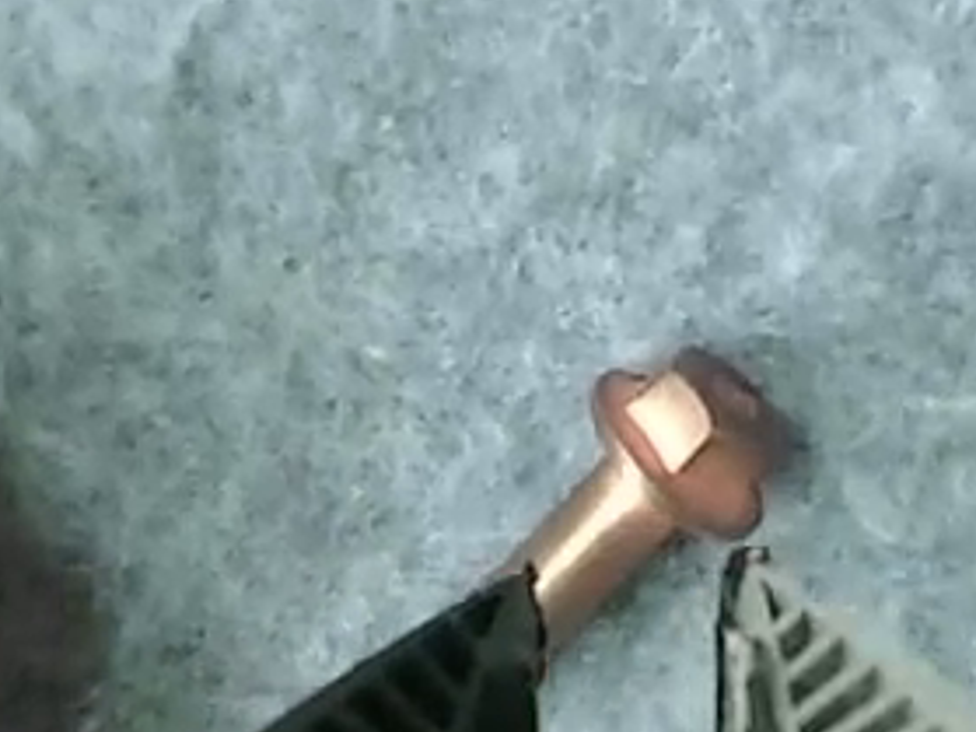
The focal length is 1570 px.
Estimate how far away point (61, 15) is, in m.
0.148
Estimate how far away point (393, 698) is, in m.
0.113
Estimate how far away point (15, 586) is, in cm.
17.0
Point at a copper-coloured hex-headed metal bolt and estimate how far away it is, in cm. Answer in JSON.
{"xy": [690, 432], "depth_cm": 14.3}
